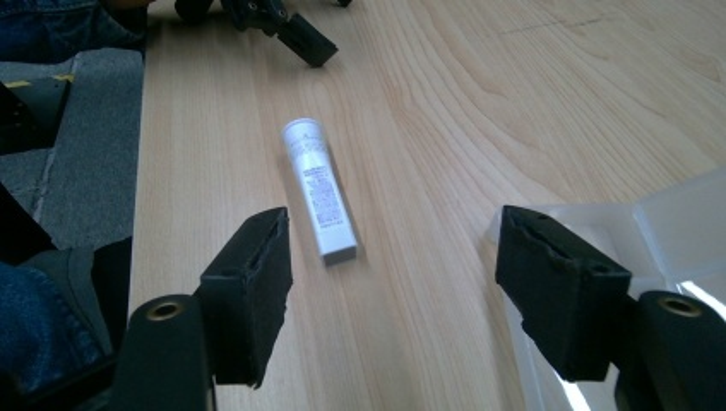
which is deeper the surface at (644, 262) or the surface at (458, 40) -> the surface at (458, 40)
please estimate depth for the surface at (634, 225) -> approx. 20.1 cm
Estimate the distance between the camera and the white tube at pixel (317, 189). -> approx. 20.3 cm
